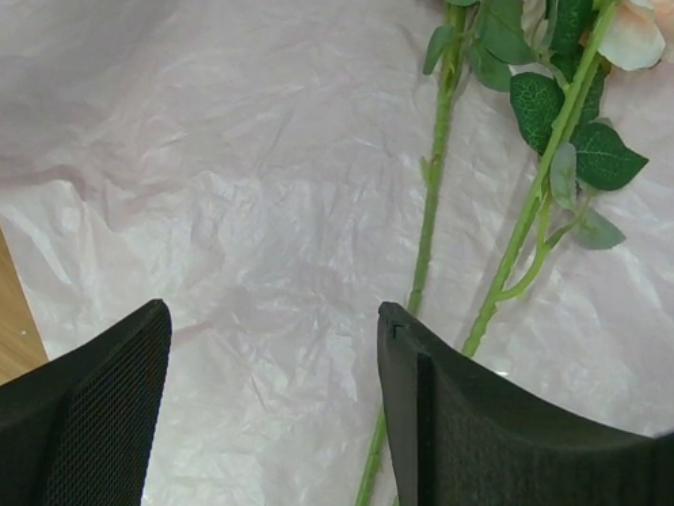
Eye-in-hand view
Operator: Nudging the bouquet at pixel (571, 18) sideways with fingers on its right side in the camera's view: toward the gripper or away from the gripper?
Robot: toward the gripper
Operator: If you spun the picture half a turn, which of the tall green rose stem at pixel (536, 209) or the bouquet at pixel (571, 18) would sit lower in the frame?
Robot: the bouquet
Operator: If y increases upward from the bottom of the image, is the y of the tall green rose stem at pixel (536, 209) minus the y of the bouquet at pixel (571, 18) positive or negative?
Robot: negative
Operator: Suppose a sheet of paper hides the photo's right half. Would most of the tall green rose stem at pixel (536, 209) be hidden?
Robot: yes
